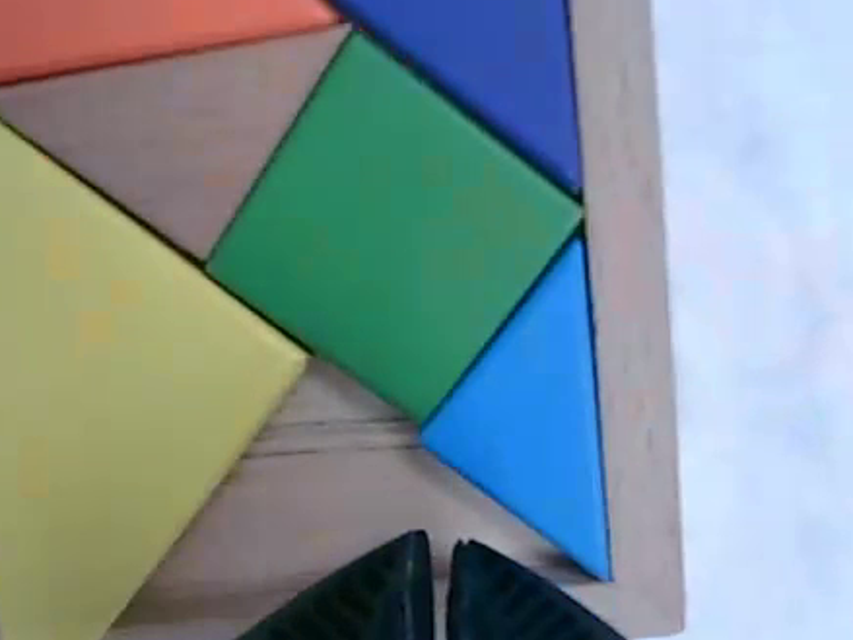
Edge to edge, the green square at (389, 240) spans 0.036 meters.
